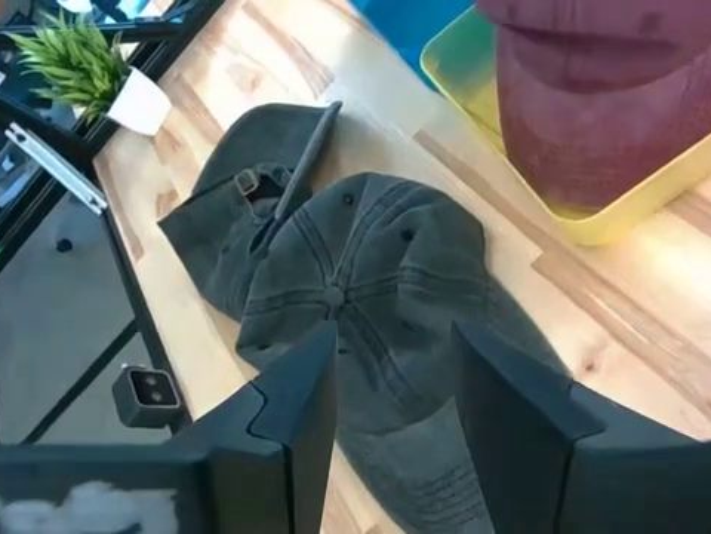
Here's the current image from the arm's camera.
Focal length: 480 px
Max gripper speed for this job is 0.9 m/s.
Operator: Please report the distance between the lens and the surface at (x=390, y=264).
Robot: 335 mm.
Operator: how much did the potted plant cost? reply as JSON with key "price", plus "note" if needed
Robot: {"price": null, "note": "can't tell the price from a photo"}
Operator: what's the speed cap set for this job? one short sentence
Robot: The max gripper speed is 0.9 m/s.
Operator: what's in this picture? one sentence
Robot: A gripper's two dark jaws are over a pair of dark grey caps on a wooden table, with a dark red head-like form in a yellow tray, something blue beside it and a small green plant in a white pot.
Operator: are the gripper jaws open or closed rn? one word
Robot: Open
